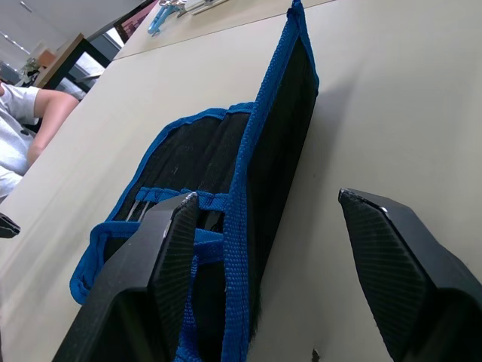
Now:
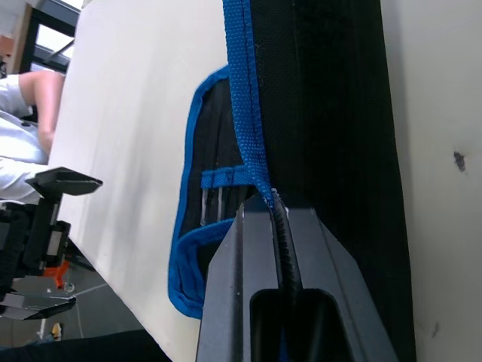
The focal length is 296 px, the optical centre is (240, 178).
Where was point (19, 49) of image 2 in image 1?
[55, 65]
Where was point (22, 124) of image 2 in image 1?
[21, 131]
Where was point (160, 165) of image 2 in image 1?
hidden
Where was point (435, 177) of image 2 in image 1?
out of view
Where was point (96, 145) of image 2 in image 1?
[58, 186]
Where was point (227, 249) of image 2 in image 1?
on the gripper
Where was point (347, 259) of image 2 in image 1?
on the gripper
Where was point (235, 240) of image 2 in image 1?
on the gripper
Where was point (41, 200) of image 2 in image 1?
out of view
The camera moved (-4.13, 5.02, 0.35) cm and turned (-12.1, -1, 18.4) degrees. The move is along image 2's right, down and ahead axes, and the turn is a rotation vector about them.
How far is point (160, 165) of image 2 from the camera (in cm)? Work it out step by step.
In image 1: hidden, so can't triangulate
Depth ≈ 26.7 cm
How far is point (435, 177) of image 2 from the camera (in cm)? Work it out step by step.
In image 1: out of view, so can't triangulate
Depth ≈ 11.0 cm
